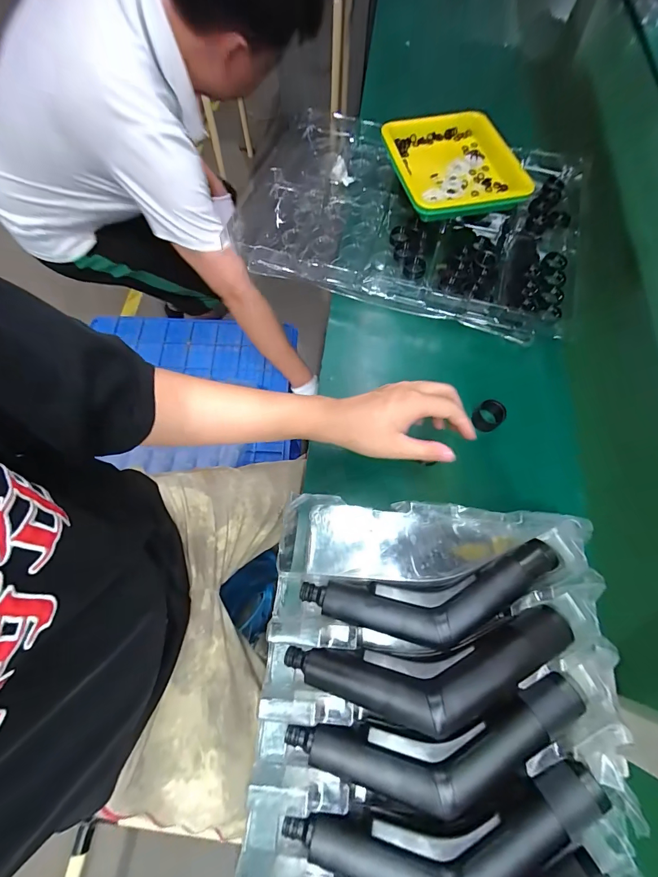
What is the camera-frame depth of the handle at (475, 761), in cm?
26.5
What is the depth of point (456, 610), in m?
0.287
